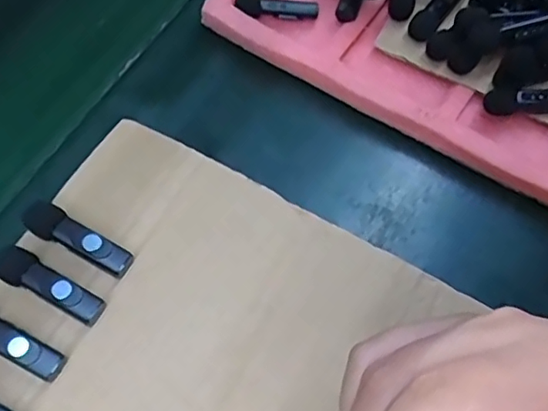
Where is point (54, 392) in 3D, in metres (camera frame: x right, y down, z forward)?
(-0.115, 0.098, 0.311)

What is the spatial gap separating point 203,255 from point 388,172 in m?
0.16

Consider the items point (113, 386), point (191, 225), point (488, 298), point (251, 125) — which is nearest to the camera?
point (113, 386)

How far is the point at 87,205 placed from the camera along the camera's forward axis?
1.132 ft

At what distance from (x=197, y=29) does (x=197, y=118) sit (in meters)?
0.09

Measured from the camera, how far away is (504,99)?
0.42 metres

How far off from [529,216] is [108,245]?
11.40 inches

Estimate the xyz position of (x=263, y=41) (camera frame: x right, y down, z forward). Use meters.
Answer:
(-0.008, -0.122, 0.438)

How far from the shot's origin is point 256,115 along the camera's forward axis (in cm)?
43.6

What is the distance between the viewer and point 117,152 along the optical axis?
0.36 metres

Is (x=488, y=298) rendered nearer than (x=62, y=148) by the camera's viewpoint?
Yes

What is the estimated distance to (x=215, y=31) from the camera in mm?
459

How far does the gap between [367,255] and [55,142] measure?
0.24m

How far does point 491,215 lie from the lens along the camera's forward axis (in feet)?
1.38

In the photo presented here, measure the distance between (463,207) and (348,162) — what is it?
8.9 centimetres

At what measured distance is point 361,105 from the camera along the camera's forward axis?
43.5 cm

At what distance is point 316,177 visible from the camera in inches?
16.72

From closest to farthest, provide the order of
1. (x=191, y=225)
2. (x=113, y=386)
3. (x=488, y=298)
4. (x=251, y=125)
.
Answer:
(x=113, y=386) → (x=191, y=225) → (x=488, y=298) → (x=251, y=125)

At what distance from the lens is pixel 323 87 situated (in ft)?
1.45

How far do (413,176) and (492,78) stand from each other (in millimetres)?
92

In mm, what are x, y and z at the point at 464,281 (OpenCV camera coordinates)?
(129, 52, 396)

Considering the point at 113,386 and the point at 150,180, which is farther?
the point at 150,180
